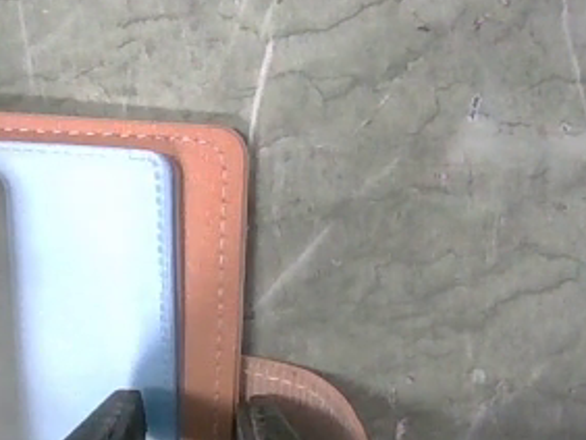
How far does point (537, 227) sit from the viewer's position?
0.429 feet

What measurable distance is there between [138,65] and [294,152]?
30mm

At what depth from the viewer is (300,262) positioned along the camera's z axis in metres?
0.140

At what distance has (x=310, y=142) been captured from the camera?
0.134 metres

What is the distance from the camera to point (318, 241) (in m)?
0.138

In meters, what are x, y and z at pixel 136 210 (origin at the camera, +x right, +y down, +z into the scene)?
(-0.027, -0.001, 0.140)

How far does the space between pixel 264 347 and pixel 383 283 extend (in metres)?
0.025

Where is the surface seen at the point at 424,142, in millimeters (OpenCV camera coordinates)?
(20, -12, 131)

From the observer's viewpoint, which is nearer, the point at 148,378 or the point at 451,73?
the point at 451,73

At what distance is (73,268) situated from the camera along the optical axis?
14.4 cm

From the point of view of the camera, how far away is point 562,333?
0.134 meters

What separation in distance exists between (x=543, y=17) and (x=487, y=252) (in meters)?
0.036

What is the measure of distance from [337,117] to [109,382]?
0.065m

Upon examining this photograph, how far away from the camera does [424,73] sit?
12.8 cm

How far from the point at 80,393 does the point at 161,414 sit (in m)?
0.016

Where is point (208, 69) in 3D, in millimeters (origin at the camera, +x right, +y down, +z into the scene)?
(-14, -24, 135)

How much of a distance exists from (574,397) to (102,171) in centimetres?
8.8

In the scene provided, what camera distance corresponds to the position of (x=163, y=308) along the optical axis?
143mm

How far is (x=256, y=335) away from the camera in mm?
145
